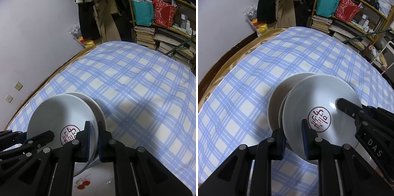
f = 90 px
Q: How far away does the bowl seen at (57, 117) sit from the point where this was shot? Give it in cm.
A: 14.0
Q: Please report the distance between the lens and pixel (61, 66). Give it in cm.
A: 102.6
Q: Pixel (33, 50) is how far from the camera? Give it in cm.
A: 68.8
